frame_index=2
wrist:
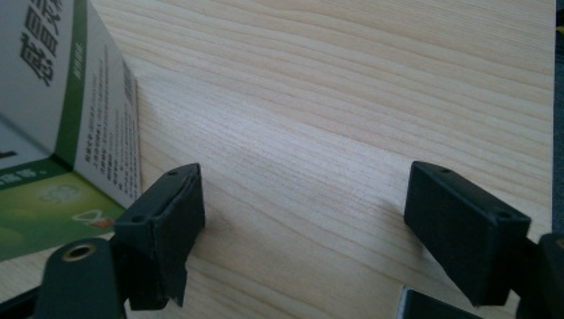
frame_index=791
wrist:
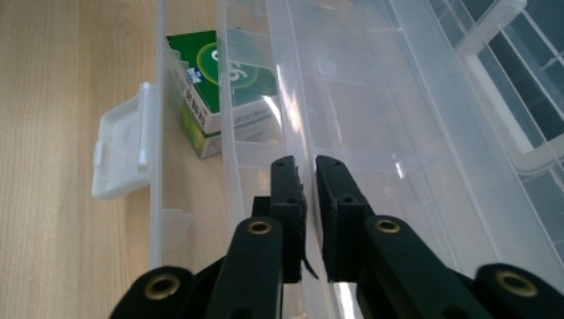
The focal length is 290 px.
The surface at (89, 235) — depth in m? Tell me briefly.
About 0.223 m from the camera.
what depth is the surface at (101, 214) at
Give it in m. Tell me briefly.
Roughly 0.233 m from the viewpoint.
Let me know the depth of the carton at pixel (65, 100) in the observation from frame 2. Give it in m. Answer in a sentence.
It's roughly 0.065 m from the lens.
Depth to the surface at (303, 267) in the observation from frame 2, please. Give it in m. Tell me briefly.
0.096 m.
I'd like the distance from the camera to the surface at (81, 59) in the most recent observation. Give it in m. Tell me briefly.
Roughly 0.292 m from the viewpoint.
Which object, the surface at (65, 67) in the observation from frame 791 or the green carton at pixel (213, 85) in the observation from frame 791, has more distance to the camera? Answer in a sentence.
It would be the surface at (65, 67) in the observation from frame 791.
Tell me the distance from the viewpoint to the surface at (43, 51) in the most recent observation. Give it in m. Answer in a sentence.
I'd estimate 0.280 m.
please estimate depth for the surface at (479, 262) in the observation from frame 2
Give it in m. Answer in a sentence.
I'd estimate 0.063 m.
